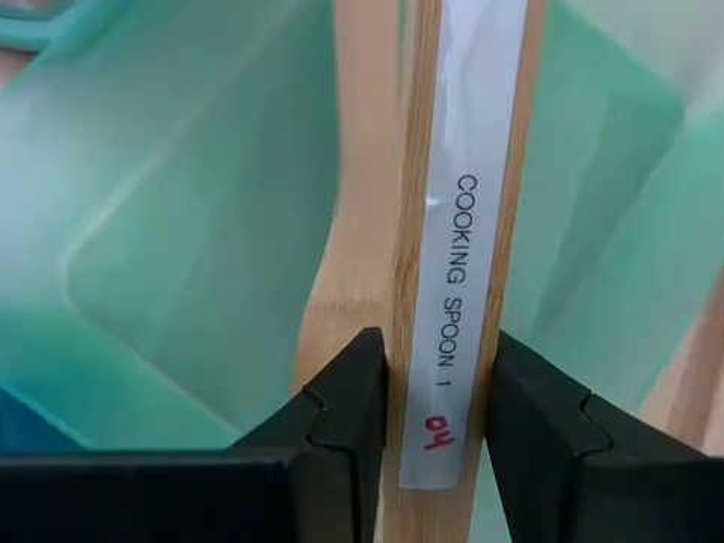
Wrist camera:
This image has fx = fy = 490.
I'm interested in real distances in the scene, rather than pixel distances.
1. Please compute the straight-line distance between the point at (364,85) and the point at (187,24).
3.1in
2. 20in: is the point at (293,190) farther than that from the camera? (Y/N)
N
3. The point at (187,24) or the point at (391,385), farther from camera?
the point at (187,24)
4. The point at (601,290): more than 4in from the lens or not? (Y/N)
Y
5. Need depth of the point at (364,85) from the camera.
7.4in
6. Report the depth value at the point at (595,153).
8.4in
7. How far into the scene is the point at (181,222), counting from the camera?
7.6in
8. Taking depth into account, what's the distance between the point at (595,153) and the point at (391,385)?
6.9in
